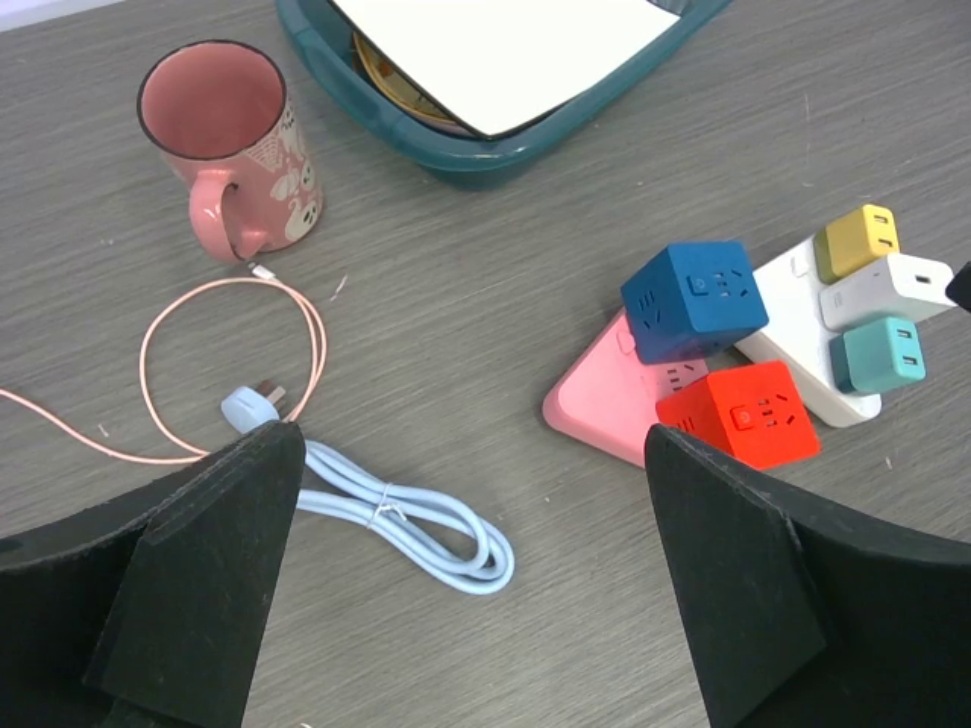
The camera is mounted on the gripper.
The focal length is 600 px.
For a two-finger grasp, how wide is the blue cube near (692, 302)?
79 millimeters
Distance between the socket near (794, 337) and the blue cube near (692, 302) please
107 millimeters
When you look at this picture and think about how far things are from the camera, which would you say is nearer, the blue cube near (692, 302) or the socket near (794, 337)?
the blue cube
